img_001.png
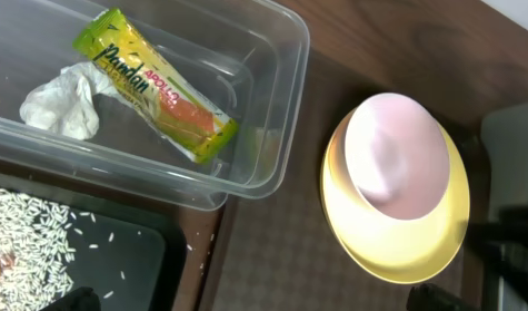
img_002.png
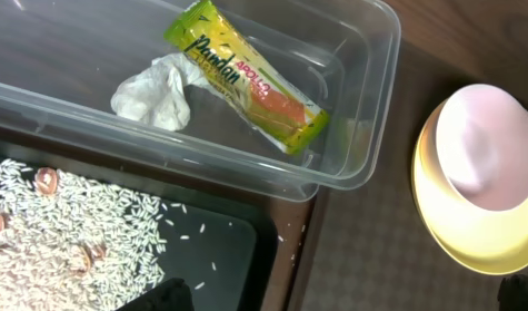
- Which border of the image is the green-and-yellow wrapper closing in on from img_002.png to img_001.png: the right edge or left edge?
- Left edge.
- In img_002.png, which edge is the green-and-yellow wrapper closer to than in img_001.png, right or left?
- Right.
